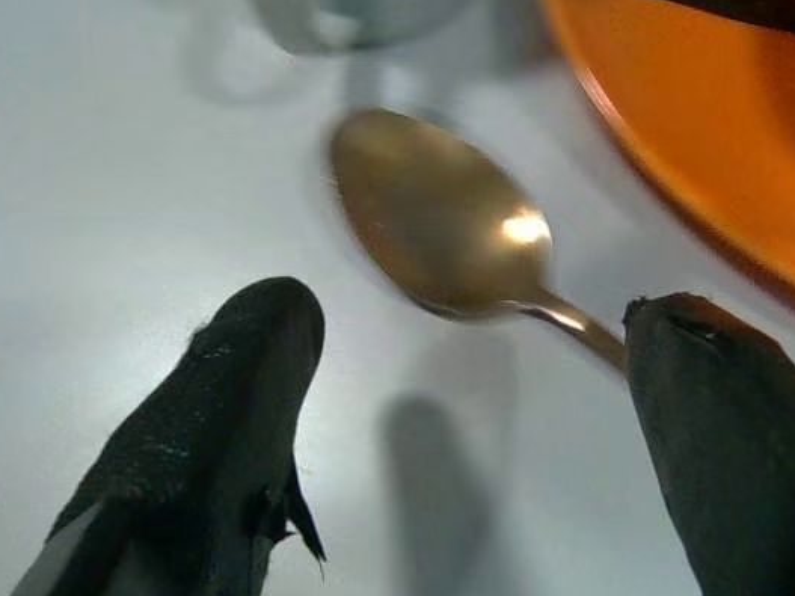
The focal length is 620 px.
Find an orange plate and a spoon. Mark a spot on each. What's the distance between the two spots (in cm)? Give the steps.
Orange plate: pixel (764, 129), depth: about 16.0 cm
Spoon: pixel (438, 215), depth: about 15.2 cm
Difference in the image plane: about 8.9 cm
Depth difference = 16.0 - 15.2 = 0.8 cm
Total distance = sqrt(difference in the image plane^2 + depth difference^2) = sqrt(8.9^2 + 0.8^2) = 8.9 cm
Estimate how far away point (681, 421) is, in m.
0.082
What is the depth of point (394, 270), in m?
0.148
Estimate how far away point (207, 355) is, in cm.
7.4
